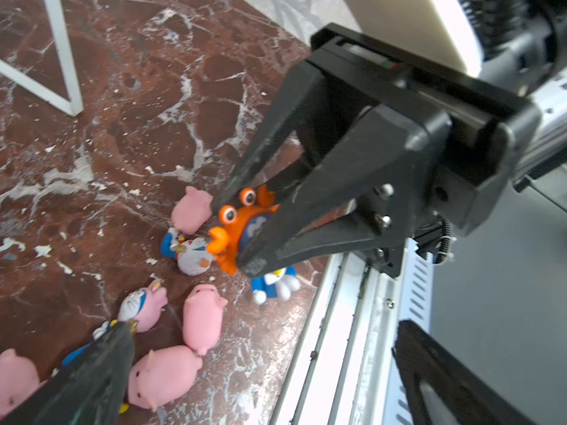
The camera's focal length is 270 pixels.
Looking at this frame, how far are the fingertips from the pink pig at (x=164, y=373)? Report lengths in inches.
5.3 in
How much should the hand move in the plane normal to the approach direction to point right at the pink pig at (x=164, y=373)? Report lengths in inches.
left: 2.6 in, down: 4.1 in
